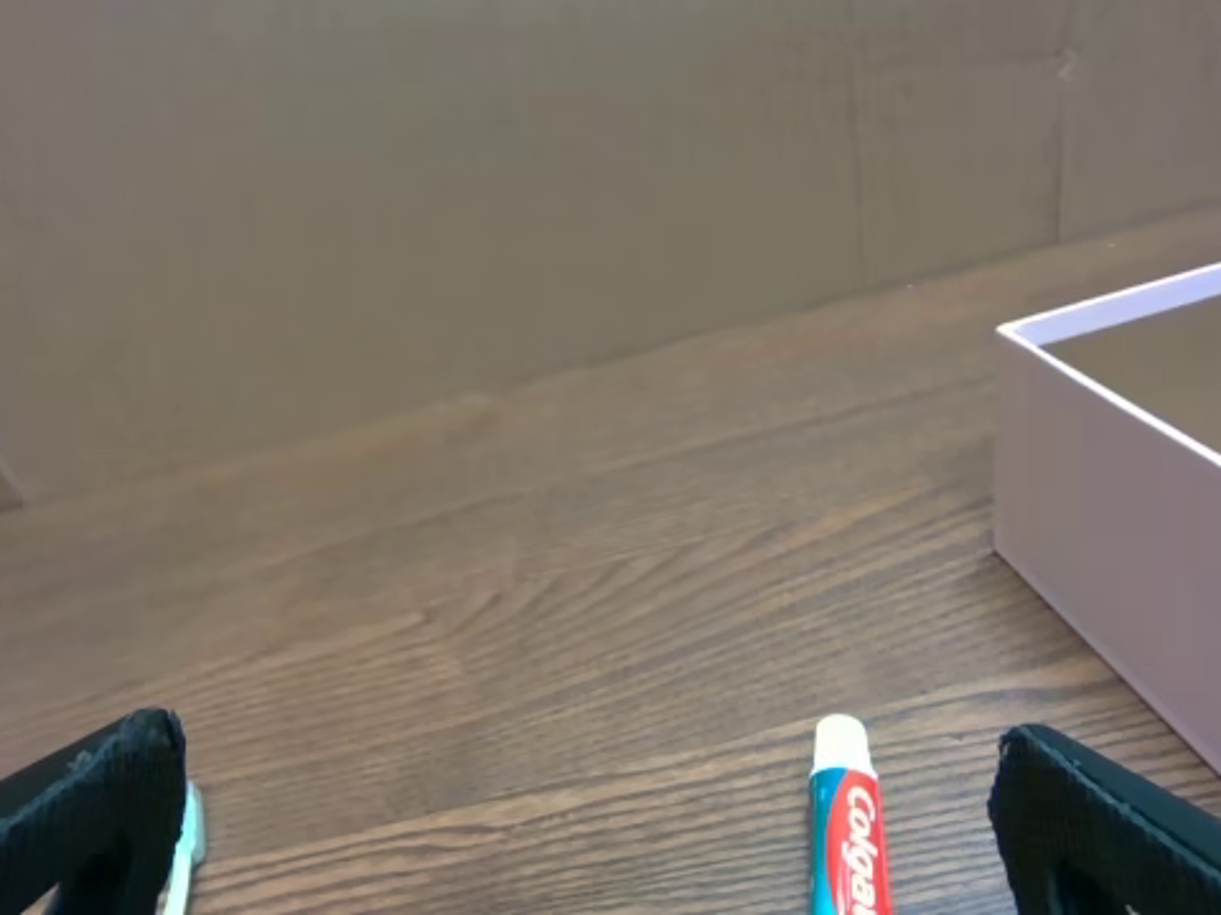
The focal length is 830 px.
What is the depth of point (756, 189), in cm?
56.4
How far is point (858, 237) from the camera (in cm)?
59.0
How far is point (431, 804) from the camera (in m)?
0.30
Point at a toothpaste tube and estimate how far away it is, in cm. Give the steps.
Pixel: (850, 834)
Edges: (812, 814), (881, 814)
Span in pixels = 881 - 812 = 69 px
True span: about 2.0 cm
Depth = focal length * true span / span in pixels = 830 * 2.0 / 69 = 24.1 cm
